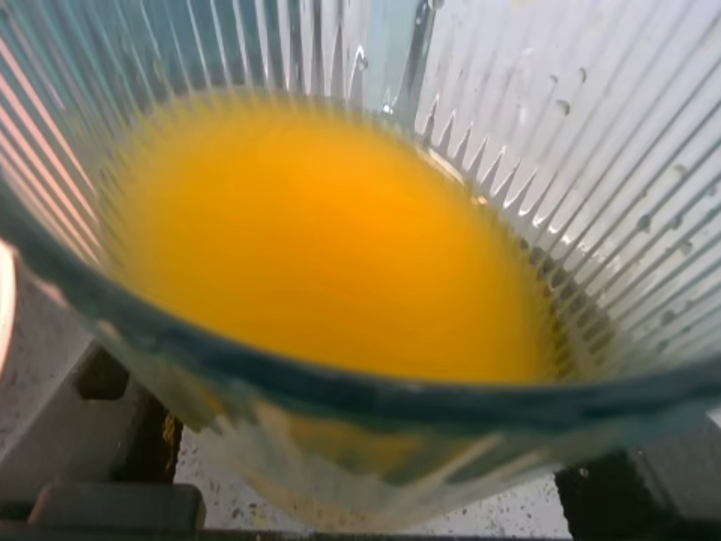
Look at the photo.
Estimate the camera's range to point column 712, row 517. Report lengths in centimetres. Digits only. 6.8
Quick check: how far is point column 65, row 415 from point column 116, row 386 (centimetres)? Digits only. 0.9
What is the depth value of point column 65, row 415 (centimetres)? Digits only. 7.1
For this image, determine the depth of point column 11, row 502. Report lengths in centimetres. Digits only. 6.0
